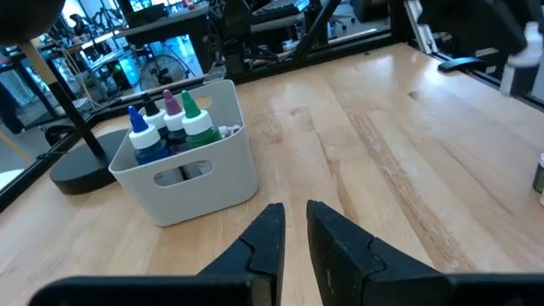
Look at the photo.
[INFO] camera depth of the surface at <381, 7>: 25 centimeters
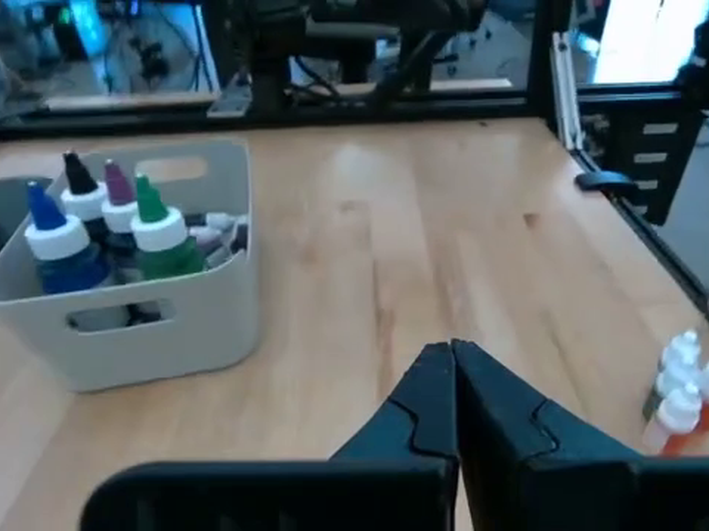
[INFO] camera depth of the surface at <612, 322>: 32 centimeters
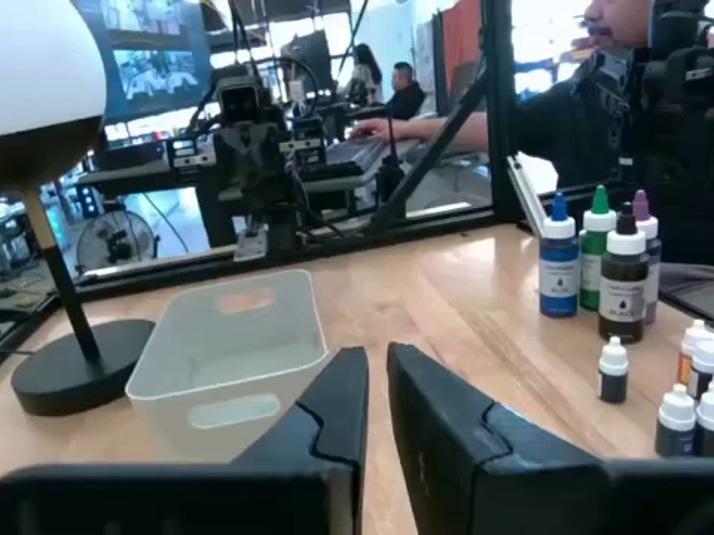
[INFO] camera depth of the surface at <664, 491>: 4 centimeters
